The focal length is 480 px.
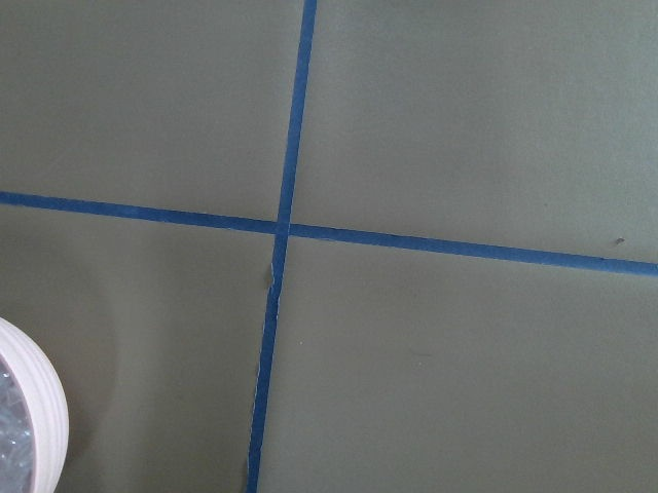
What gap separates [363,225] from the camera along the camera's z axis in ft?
1.225

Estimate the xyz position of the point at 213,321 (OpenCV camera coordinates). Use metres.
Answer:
(-0.091, 0.060, 0.372)

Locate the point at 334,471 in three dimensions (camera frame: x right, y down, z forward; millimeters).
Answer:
(3, 174, 365)

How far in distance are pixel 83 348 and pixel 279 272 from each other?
0.540 ft

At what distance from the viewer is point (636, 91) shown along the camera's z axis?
374mm

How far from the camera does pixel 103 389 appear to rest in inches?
14.60

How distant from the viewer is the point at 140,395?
0.370 meters

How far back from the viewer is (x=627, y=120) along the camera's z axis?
0.373 m

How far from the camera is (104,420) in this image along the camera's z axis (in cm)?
37.0

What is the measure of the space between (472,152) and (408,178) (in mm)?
54

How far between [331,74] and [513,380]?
0.915 ft

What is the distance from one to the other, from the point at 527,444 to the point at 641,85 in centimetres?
29.5

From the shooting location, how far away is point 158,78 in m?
0.382

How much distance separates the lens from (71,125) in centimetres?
38.2

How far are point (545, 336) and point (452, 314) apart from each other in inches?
2.86

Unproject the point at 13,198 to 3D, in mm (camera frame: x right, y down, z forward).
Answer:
(-254, -37, 380)

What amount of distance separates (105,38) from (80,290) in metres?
0.204

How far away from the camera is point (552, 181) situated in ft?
1.221
